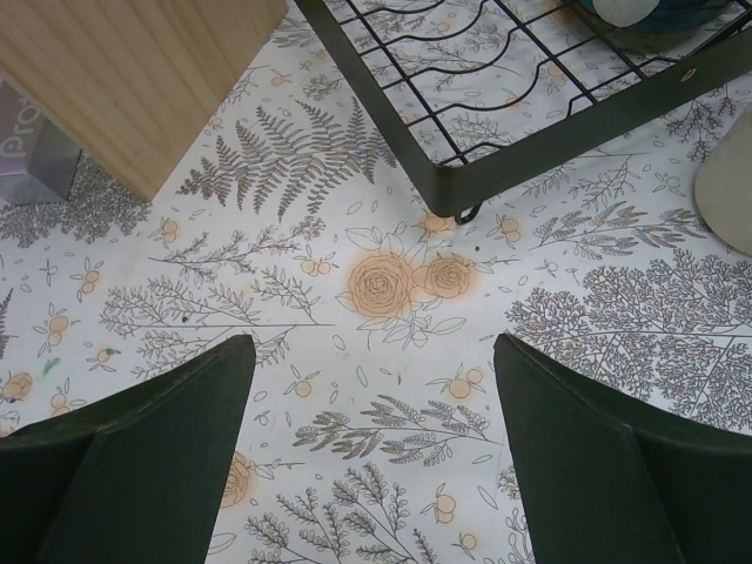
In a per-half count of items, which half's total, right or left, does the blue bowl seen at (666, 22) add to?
right
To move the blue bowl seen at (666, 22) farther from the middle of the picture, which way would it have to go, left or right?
right
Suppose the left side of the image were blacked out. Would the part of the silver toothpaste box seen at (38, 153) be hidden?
yes
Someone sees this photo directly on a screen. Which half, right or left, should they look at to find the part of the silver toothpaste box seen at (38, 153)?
left
